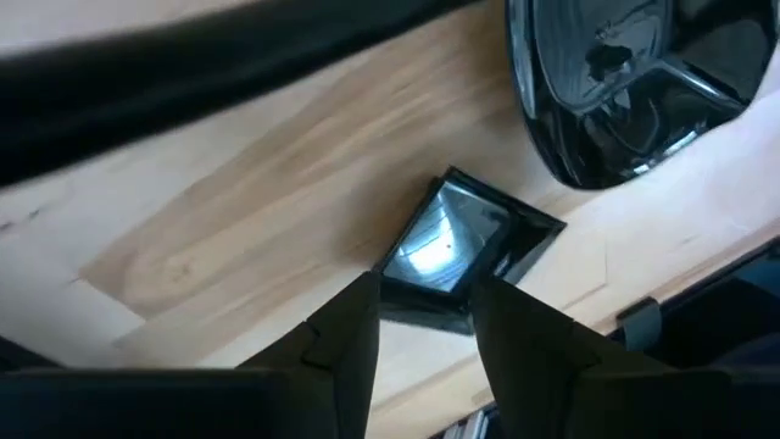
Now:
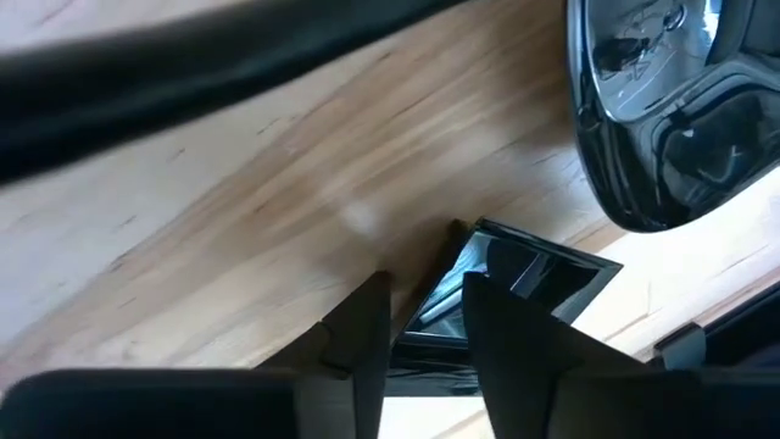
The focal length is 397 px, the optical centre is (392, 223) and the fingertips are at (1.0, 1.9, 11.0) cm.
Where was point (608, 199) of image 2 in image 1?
[552, 162]
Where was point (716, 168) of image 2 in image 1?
[639, 141]
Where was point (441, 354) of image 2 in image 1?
[424, 295]
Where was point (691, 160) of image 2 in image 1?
[620, 132]
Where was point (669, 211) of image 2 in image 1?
[600, 173]
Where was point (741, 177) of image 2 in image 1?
[658, 147]
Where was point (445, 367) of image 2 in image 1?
[429, 308]
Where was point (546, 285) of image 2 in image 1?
[507, 244]
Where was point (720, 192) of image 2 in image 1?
[640, 158]
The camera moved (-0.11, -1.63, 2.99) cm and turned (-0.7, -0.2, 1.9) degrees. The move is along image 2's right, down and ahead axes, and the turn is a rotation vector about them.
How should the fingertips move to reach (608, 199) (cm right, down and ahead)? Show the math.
In image 1: (552, 162)
Lens distortion: small
Without the rotation = (552, 162) rotated by (0.7, 0.2, -1.9) degrees = (552, 152)
Disparity in x = 552 - 608 = -56 px
Pixels from centre = 552 - 392 = 160 px
Depth = (focal length * move right - pixels from centre * move ahead) / disparity = (397 * (-0.11) - 160 * 2.99) / (-56) = (-43.67 - 478.4) / (-56) = -522.07 / (-56) = 9.3 cm
Right of the camera = (x - centre x) * depth / focal length = (608 - 392) * 9.3 / 397 = 5.1 cm
Down from the camera = (y - centre y) * depth / focal length = (199 - 223) * 9.3 / 397 = -0.6 cm
From the fingertips = (right, down, depth) - fingertips = (5.1, -0.6, 9.3) - (1.0, 1.9, 11.0) = (4.1, -2.5, -1.7) cm
Between the fingers? no
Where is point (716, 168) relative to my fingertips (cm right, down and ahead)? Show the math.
In image 1: (639, 141)
Lens distortion: small
Without the rotation = (639, 141) rotated by (0.7, 0.2, -1.9) degrees = (639, 128)
Disparity in x = 639 - 716 = -77 px
Pixels from centre = 639 - 392 = 247 px
Depth = (focal length * move right - pixels from centre * move ahead) / disparity = (397 * (-0.11) - 247 * 2.99) / (-77) = (-43.67 - 738.53) / (-77) = -782.2 / (-77) = 10.2 cm
Right of the camera: about 8.5 cm
Down from the camera: about -1.4 cm
From the fingertips = (right, down, depth) - fingertips = (8.5, -1.4, 10.2) - (1.0, 1.9, 11.0) = (7.5, -3.3, -0.8) cm
Between the fingers? no
